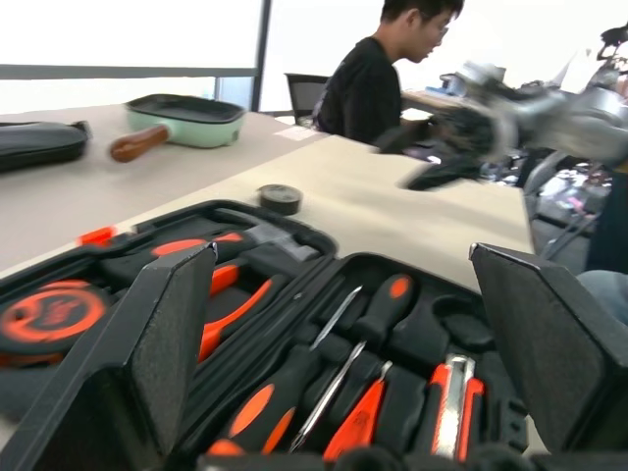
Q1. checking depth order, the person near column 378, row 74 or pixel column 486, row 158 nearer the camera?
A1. Pixel column 486, row 158.

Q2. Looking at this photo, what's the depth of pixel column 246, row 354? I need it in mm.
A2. About 208 mm.

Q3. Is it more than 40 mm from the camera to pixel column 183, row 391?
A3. Yes.

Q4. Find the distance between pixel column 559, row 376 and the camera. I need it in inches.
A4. About 2.7 in.

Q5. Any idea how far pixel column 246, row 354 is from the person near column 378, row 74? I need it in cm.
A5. About 98.0 cm.

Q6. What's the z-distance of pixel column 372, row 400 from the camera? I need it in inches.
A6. About 7.9 in.

